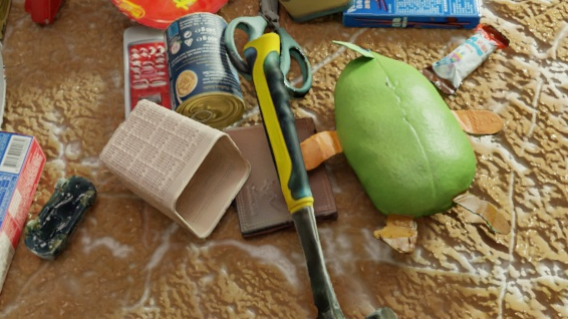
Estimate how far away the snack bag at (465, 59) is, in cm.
102.1
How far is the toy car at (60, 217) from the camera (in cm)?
92.5
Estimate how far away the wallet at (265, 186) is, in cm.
94.6
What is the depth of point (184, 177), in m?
0.868
